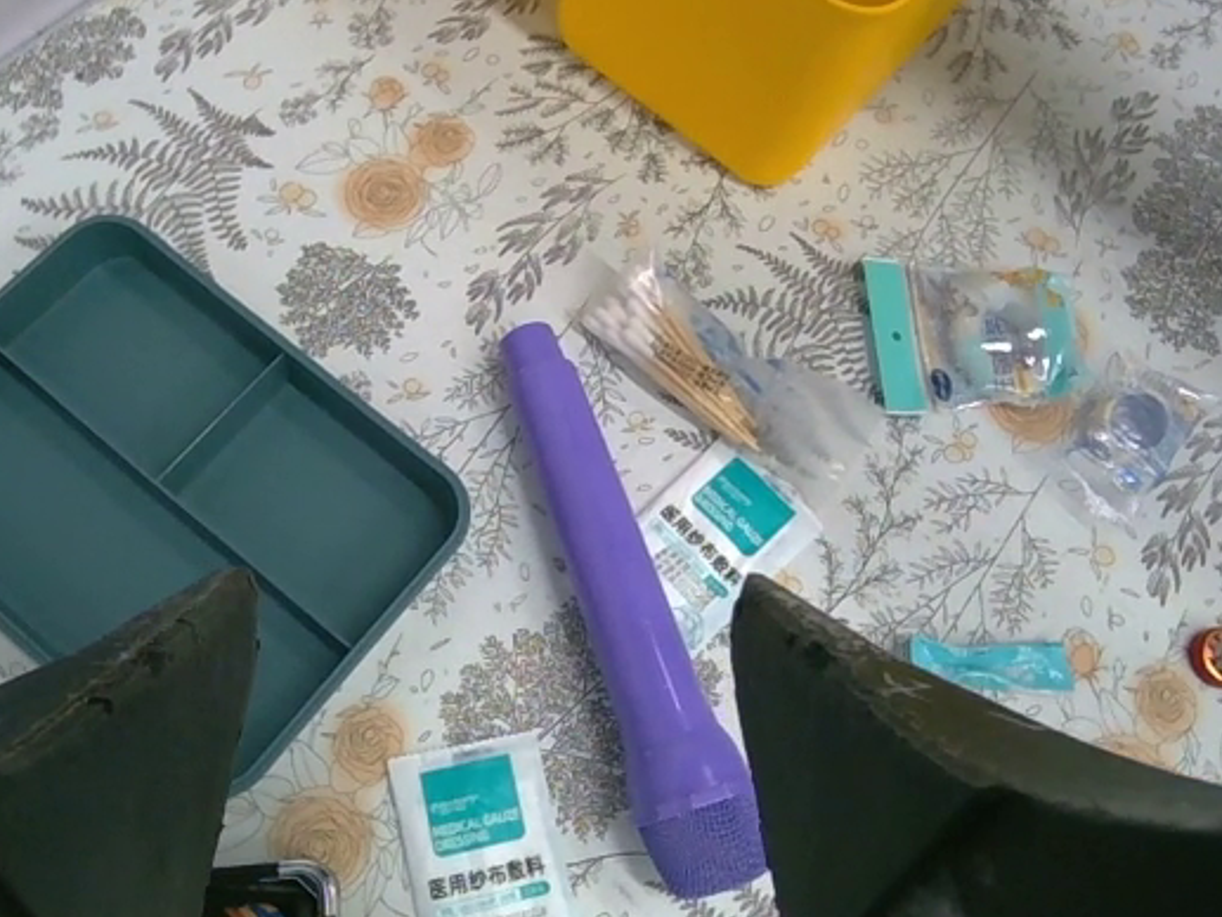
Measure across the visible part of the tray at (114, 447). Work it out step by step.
Real span ~ 15.9 cm
Edges: (22, 646), (277, 336)
Span in the image = sqrt((277 - 22)**2 + (646 - 336)**2) = 401 px
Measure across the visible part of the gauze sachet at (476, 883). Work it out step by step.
Real span ~ 5.7 cm
Edges: (412, 897), (560, 867)
Span in the image = sqrt((560 - 412)**2 + (897 - 867)**2) = 151 px
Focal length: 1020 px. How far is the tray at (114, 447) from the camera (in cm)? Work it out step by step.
Depth = focal length * real span / span in the image = 1020 * 15.9 / 401 = 40.4 cm
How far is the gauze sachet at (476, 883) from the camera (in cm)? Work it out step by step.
Depth = focal length * real span / span in the image = 1020 * 5.7 / 151 = 38.5 cm
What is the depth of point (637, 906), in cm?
38.4
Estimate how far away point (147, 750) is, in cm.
10.3
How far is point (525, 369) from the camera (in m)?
0.427
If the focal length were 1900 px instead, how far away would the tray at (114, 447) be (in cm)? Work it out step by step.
Depth = focal length * real span / span in the image = 1900 * 15.9 / 401 = 75.3 cm
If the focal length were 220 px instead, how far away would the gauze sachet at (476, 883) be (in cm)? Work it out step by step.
Depth = focal length * real span / span in the image = 220 * 5.7 / 151 = 8.3 cm
